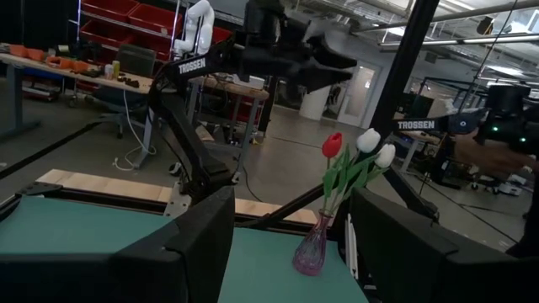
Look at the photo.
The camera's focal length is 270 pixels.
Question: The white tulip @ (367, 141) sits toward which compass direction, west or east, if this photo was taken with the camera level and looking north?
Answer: east

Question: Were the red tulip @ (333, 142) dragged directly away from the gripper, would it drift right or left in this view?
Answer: right

